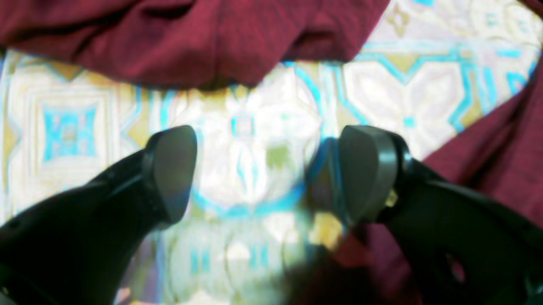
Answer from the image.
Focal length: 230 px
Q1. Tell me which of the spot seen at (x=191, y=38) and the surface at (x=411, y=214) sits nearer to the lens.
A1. the surface at (x=411, y=214)

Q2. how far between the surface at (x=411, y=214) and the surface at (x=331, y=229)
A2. 4.8 centimeters

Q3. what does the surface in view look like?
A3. It's a pale surface with a tile-like pattern in blue, white and tan.

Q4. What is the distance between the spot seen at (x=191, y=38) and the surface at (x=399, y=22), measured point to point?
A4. 11.1 centimeters

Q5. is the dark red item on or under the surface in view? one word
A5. On

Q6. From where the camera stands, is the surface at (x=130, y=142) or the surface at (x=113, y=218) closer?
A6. the surface at (x=113, y=218)

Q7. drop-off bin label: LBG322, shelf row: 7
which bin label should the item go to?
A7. It should go to the bin labelled LBG322.

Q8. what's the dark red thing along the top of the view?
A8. It looks like a rumpled piece of cloth.

